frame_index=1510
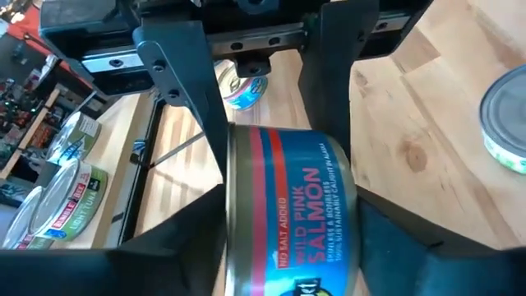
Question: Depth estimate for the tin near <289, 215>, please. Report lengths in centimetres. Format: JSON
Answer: {"result_cm": 8.2}

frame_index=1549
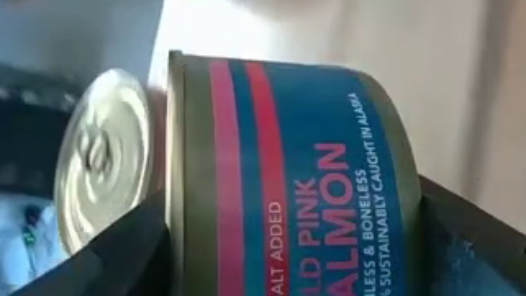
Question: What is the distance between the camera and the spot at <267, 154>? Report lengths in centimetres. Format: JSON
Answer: {"result_cm": 8.4}

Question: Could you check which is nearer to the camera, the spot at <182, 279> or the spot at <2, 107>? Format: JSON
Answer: {"result": "spot at <182, 279>"}

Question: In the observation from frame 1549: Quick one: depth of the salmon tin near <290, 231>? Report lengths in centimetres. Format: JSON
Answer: {"result_cm": 8.1}

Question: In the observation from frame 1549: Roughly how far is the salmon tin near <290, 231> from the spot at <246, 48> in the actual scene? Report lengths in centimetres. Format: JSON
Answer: {"result_cm": 17.5}

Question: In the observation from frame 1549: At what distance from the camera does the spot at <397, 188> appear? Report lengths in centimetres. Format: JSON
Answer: {"result_cm": 8.9}

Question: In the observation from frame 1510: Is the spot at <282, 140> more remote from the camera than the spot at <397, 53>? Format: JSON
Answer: {"result": false}

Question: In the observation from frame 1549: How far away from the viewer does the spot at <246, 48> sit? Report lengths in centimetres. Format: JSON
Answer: {"result_cm": 24.5}

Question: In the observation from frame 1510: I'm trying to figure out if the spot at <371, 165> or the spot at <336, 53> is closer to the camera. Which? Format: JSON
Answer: {"result": "spot at <336, 53>"}

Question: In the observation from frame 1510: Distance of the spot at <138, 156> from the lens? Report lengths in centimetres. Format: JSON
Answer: {"result_cm": 59.2}

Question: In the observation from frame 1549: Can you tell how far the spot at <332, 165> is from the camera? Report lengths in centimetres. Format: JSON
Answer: {"result_cm": 8.6}

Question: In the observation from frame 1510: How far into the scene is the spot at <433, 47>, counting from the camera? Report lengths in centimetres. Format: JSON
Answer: {"result_cm": 28.8}

